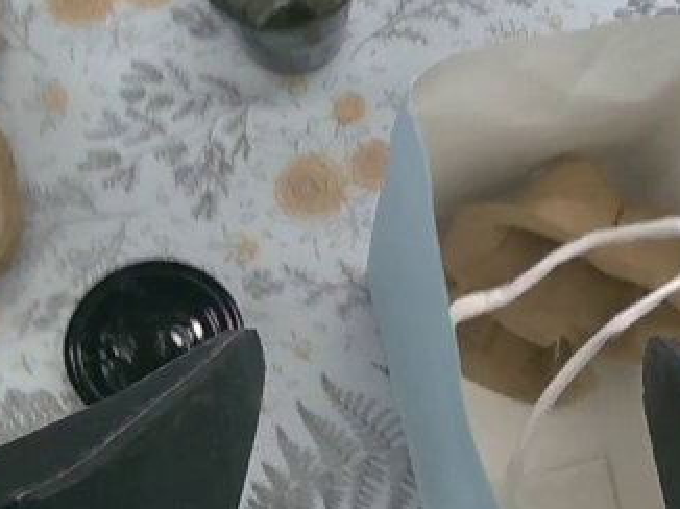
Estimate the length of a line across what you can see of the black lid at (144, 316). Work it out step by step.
Real span ≈ 8.3 cm
Opposite edges: (66, 358), (213, 280)
Span in pixels = √((213 − 66)² + (358 − 280)²) = 166 px
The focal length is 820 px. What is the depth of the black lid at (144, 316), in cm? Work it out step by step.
Distance = focal length × real span / span in pixels = 820 × 8.3 / 166 = 41.0 cm
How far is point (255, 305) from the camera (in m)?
0.467
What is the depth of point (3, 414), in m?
0.439
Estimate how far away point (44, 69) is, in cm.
47.8
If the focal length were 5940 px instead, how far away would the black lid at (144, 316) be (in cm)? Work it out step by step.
Distance = focal length × real span / span in pixels = 5940 × 8.3 / 166 = 297.0 cm
